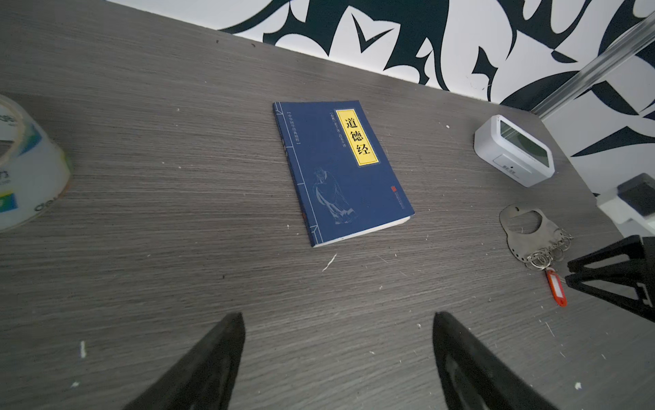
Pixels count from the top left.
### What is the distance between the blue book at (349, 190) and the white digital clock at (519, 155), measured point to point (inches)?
13.4in.

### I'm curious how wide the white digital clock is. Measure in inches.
3.3in.

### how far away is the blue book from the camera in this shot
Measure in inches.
10.8in.

